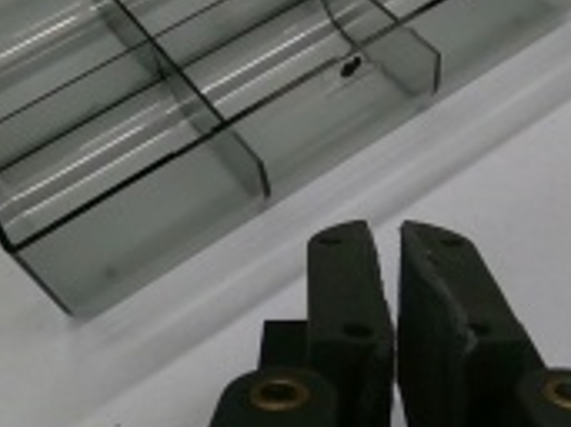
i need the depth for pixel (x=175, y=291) 20.1 cm
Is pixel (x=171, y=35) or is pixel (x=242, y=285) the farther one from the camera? Pixel (x=171, y=35)
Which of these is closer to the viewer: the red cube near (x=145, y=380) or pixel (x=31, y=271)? No red cube in this image
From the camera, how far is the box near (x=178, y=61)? 24.1 cm
